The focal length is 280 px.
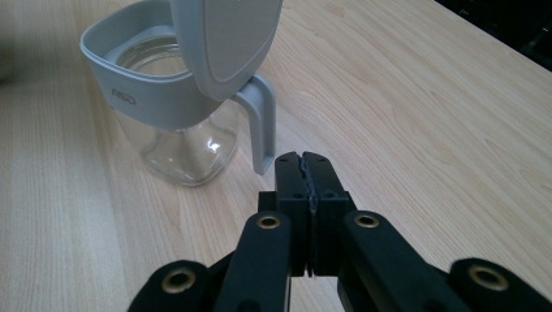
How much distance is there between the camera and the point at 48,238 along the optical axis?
7.42 inches

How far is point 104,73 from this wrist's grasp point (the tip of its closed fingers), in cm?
11.6

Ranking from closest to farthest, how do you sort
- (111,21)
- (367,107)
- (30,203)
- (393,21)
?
(111,21), (30,203), (367,107), (393,21)

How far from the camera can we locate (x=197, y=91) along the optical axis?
148 mm

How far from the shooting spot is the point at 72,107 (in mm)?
260

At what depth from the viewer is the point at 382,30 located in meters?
0.388

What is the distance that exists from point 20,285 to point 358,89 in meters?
0.320

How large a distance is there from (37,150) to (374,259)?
10.88 inches

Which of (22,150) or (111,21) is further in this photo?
(22,150)

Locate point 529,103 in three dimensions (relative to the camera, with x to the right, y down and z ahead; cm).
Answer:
(28.8, -6.1, 31.7)

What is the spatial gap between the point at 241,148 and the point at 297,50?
165 mm

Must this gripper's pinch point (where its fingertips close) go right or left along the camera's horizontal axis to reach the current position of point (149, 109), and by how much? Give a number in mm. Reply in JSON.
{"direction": "left", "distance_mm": 78}

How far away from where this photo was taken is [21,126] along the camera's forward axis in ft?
0.794

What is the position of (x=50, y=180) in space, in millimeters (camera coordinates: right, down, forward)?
(-172, 18, 214)

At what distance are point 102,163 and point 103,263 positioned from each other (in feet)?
0.273

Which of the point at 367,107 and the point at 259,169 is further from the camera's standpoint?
the point at 367,107

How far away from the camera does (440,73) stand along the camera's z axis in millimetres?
338

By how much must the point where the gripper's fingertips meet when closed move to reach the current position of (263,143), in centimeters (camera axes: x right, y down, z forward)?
(-1.7, -1.7, 7.7)

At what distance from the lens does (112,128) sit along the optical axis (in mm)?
249

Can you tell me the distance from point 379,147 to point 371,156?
0.015 metres

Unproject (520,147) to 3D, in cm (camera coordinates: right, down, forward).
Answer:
(24.0, -0.9, 27.4)

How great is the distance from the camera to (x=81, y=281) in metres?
0.175

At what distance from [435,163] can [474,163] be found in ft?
0.126

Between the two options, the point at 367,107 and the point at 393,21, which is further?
the point at 393,21

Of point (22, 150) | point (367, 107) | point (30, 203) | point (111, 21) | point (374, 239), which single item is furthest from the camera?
point (367, 107)

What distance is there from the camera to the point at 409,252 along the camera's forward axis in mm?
59

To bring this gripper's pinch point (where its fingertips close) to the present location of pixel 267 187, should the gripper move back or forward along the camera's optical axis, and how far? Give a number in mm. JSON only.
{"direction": "forward", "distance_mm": 113}
